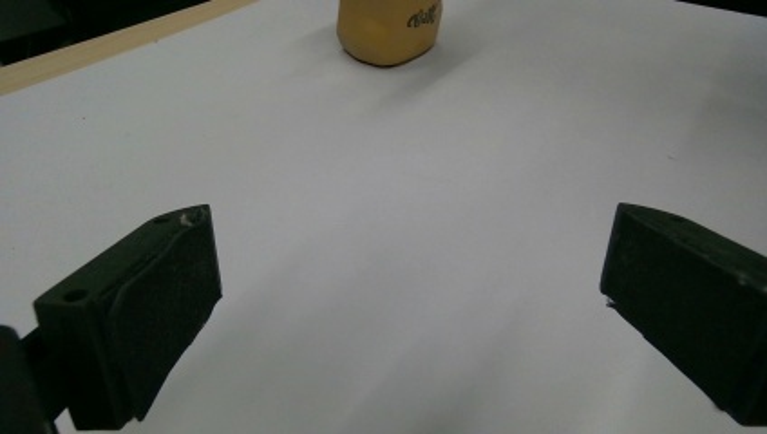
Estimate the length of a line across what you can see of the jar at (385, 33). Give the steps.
True span: about 7.7 cm
Opposite edges: (337, 33), (436, 33)
Span in pixels = 436 - 337 = 99 px
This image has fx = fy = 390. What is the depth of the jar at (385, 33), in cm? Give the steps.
Distance from the camera = focal length * true span / span in pixels = 390 * 7.7 / 99 = 30.3 cm
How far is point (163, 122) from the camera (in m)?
0.249
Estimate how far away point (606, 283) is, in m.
0.093
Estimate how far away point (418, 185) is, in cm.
21.4
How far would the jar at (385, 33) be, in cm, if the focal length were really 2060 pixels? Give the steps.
Distance from the camera = focal length * true span / span in pixels = 2060 * 7.7 / 99 = 160.2 cm
